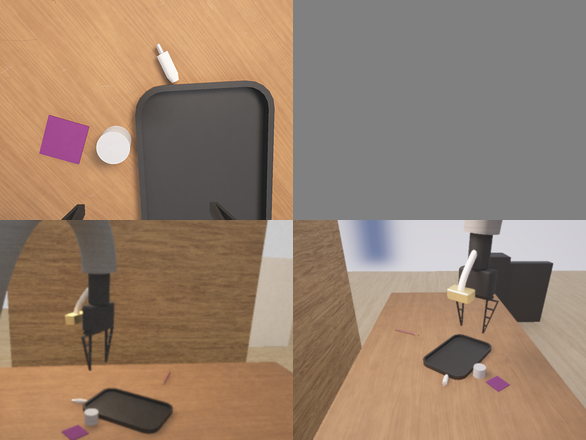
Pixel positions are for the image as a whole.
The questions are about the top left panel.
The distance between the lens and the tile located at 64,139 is 23.8 cm.
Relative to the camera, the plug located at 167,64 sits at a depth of 21.9 cm.
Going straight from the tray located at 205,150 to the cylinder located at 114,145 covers 10.4 cm.
